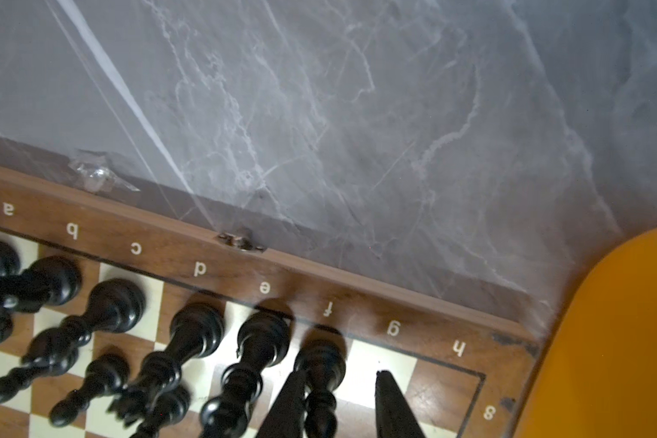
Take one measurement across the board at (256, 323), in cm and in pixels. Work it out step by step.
True size ~ 20.7 cm
Edge pixels: (15, 323), (516, 323)
Size in the image = 516 - 15 = 501 px
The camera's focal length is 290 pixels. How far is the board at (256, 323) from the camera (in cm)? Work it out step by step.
Depth = focal length * true size / size in the image = 290 * 20.7 / 501 = 12.0 cm
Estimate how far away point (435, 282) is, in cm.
12.1
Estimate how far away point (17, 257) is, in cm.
11.3
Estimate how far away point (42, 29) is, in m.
0.111
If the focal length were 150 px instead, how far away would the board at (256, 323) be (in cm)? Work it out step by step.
Depth = focal length * true size / size in the image = 150 * 20.7 / 501 = 6.2 cm
